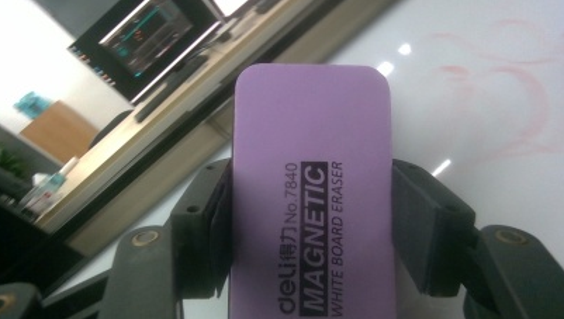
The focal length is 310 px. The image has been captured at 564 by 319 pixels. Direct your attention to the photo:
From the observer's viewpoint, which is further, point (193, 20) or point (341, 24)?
point (193, 20)

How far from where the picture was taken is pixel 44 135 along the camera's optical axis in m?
4.80

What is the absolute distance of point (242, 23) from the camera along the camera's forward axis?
1.61 meters

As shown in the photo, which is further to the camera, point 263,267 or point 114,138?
point 114,138

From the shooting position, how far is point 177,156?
1.30 m

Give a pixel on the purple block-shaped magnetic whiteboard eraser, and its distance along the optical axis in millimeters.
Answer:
(312, 205), 93 millimeters

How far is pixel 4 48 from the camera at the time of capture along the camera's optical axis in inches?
163.70

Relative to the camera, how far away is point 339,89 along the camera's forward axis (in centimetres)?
9.5

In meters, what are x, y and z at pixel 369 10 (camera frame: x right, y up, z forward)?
(0.371, 0.635, 1.299)

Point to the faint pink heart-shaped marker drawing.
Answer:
[516, 86]

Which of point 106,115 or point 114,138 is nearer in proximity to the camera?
point 114,138

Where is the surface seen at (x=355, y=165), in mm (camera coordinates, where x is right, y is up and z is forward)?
(22, -2, 93)

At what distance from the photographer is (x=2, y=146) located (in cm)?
470.7

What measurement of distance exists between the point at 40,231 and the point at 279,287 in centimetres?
120.3

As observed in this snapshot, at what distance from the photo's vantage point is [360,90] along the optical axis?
95mm

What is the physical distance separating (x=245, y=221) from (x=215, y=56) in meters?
1.46

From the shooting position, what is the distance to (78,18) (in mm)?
3945

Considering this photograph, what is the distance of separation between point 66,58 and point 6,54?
0.72 meters

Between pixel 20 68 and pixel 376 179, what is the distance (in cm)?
583.5
